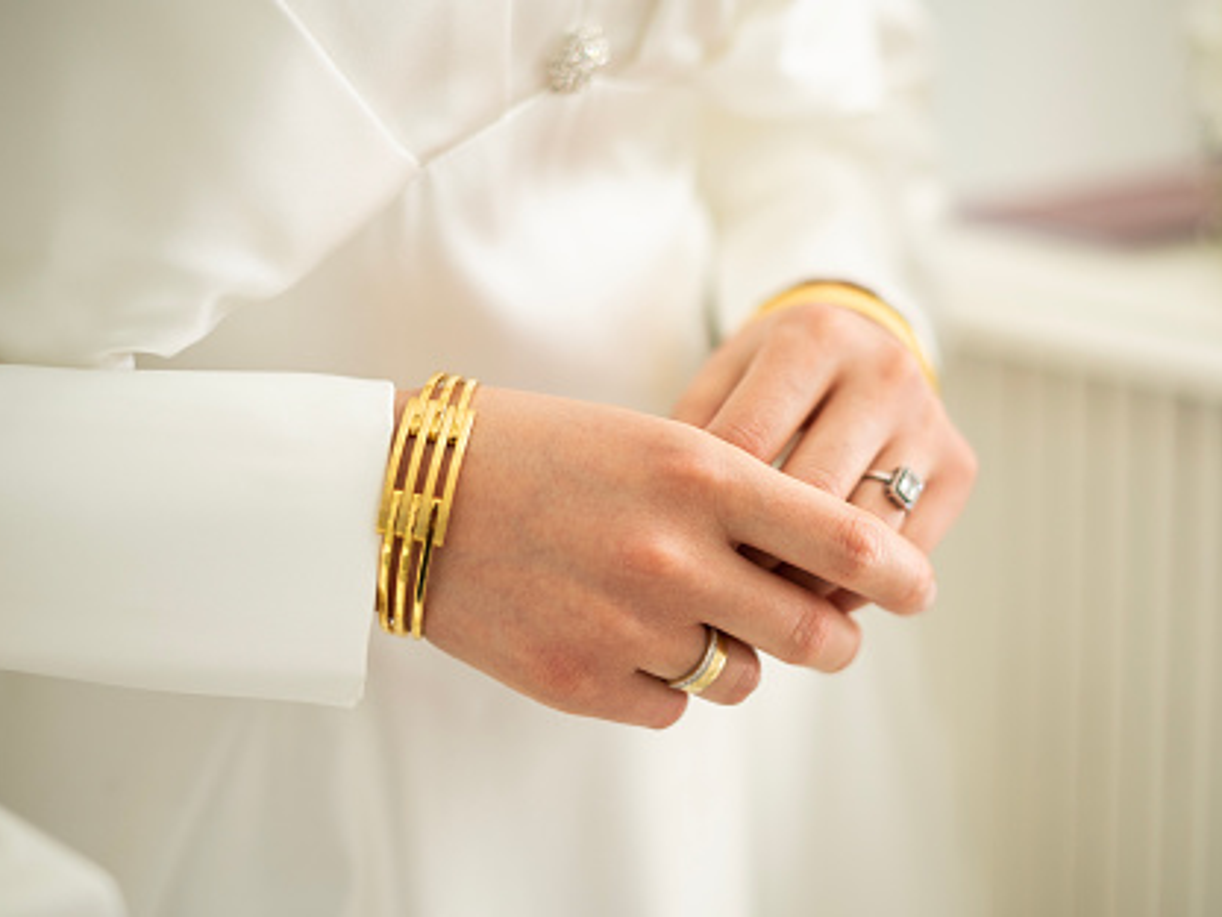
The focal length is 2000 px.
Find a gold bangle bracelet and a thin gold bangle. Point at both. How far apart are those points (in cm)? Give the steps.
Gold bangle bracelet: pixel (421, 498), depth ~ 45.1 cm
Thin gold bangle: pixel (415, 498), depth ~ 45.1 cm
Offset across the image ~ 0.1 cm
Depth offset = 45.1 - 45.1 = 0.0 cm
Straight-line distance = sqrt(offset across the image**2 + depth offset**2) = sqrt(0.1**2 + 0.0**2) = 0.1 cm
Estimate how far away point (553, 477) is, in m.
0.457
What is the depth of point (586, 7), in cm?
50.8
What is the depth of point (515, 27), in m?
0.496
